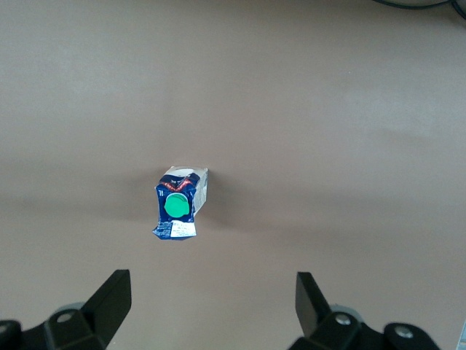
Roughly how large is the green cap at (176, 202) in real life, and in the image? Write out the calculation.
Physical size ≈ 3.4 cm
Edge pixels: (176, 193), (176, 217)
Size in pixels = 217 - 193 = 24 px
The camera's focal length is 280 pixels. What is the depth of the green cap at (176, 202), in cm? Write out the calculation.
Depth = focal length × physical size / size in pixels = 280 × 3.4 / 24 = 39.7 cm
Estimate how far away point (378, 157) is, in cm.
58.2
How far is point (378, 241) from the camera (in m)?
0.617
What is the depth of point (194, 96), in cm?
54.8
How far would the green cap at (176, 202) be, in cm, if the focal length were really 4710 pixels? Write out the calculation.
Depth = focal length × physical size / size in pixels = 4710 × 3.4 / 24 = 667.2 cm
